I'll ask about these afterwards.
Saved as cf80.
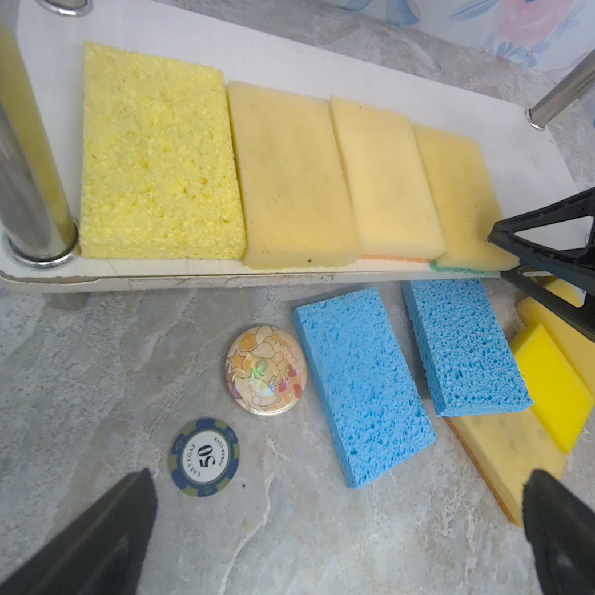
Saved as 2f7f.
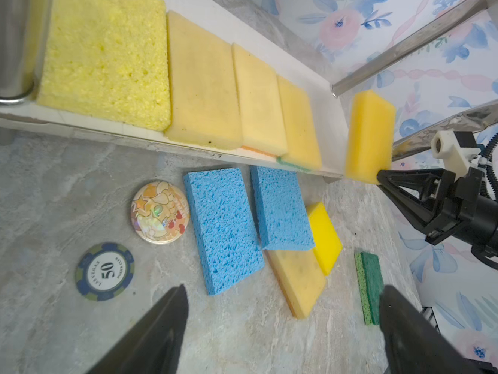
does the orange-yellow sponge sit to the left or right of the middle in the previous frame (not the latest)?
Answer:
Left
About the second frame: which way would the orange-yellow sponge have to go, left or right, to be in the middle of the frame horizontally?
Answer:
Left
